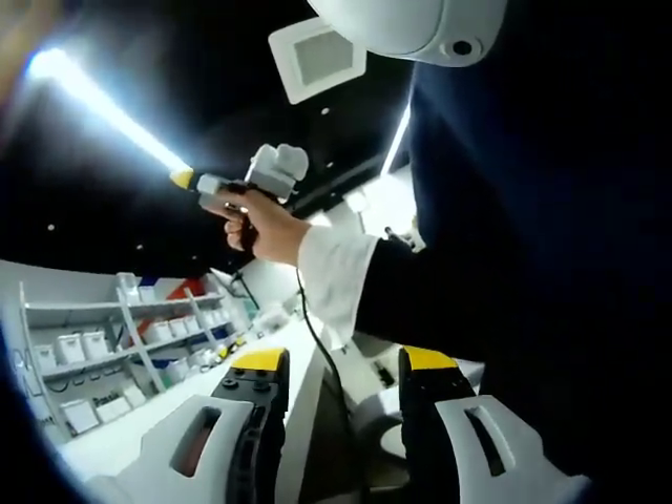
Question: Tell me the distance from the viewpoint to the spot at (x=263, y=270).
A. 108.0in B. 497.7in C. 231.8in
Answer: C

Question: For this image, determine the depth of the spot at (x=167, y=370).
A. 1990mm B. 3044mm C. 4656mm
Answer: A

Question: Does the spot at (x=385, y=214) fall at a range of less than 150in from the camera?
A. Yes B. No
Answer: B

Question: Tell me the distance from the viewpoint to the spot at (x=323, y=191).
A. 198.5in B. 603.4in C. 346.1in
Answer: A

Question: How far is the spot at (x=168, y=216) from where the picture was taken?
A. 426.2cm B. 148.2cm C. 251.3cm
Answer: C

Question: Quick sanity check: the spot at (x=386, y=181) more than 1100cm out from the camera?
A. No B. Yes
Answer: A

